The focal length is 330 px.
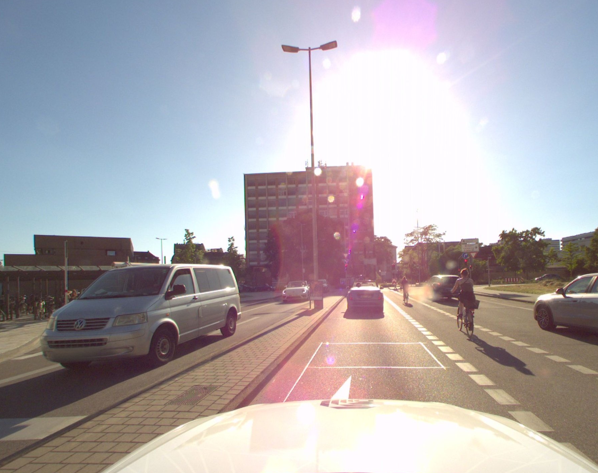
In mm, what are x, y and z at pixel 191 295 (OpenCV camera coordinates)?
(-2315, 1313, 7402)

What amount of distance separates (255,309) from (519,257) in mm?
65537

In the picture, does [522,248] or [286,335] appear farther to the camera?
[522,248]

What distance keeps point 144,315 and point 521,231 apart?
82.0 meters

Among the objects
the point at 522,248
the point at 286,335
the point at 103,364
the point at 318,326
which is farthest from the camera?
the point at 522,248

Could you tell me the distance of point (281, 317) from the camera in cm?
1263

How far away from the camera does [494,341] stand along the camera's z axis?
22.2 ft

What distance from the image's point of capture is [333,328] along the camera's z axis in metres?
9.43

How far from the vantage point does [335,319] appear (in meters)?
11.4

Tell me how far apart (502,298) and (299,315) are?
1550 centimetres

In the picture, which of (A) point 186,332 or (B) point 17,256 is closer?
(A) point 186,332

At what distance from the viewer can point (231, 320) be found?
29.6 feet

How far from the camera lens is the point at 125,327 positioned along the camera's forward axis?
587cm

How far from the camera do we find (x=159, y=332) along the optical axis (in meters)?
6.16

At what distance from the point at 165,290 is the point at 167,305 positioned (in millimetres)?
333

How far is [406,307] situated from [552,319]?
26.6 ft

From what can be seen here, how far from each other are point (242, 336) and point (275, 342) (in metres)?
1.84

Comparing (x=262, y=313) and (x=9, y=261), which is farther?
(x=9, y=261)

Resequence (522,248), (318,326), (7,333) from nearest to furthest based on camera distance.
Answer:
1. (318,326)
2. (7,333)
3. (522,248)

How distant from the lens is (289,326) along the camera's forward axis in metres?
9.16

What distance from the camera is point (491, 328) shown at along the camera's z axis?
856cm

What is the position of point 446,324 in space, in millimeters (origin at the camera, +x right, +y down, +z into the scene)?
(4674, 2744, 9514)

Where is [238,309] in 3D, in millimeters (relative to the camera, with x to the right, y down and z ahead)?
(-1763, 2166, 9826)
